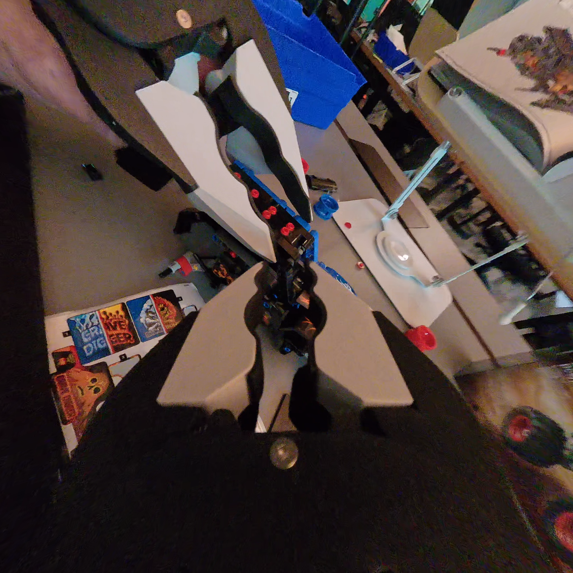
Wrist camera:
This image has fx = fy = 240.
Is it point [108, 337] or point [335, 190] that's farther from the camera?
Point [335, 190]
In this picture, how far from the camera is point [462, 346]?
36.1 cm
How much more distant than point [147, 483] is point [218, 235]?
11.6 cm
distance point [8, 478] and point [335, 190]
41.9 cm
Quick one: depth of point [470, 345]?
37.3 cm
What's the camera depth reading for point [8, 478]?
10.5 cm
